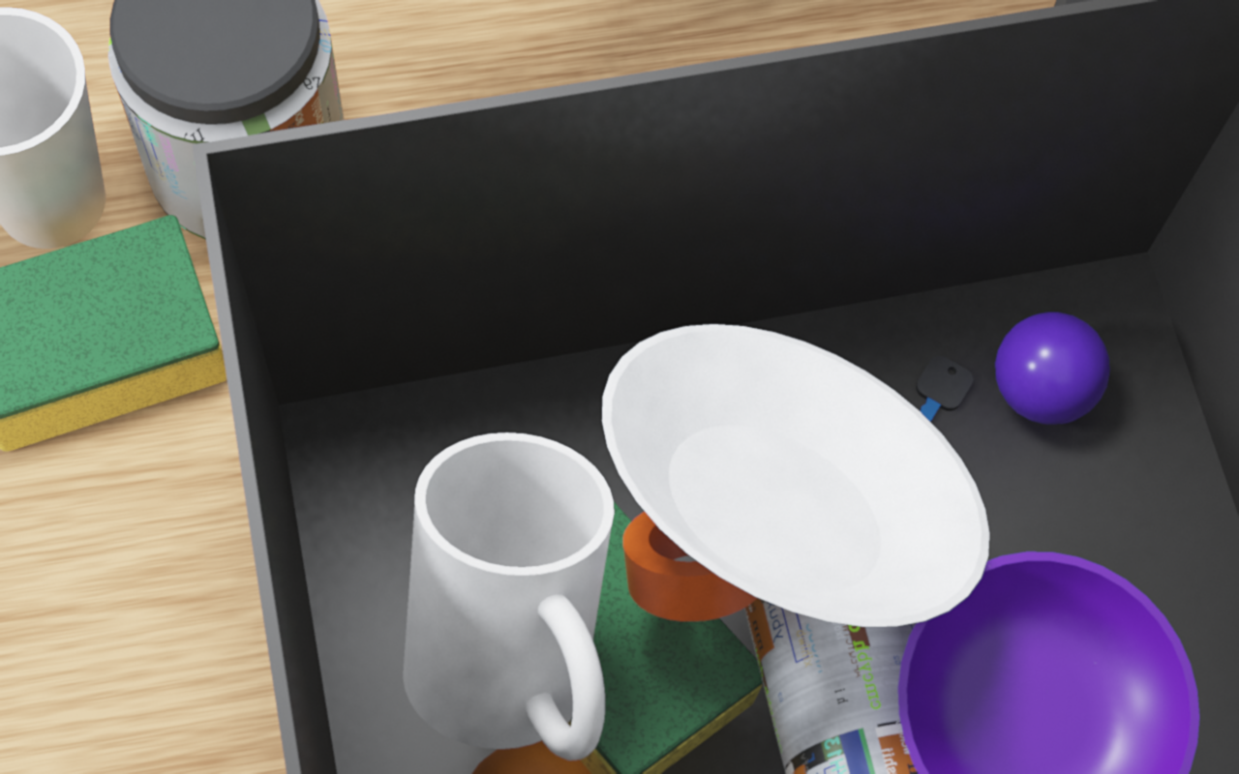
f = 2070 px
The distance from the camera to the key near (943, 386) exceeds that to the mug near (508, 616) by 228 mm.
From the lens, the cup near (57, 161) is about 842 mm away.
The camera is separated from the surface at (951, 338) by 910 mm.
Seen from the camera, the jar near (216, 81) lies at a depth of 814 mm.
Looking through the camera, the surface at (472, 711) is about 702 mm away.
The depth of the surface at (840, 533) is 727 mm.
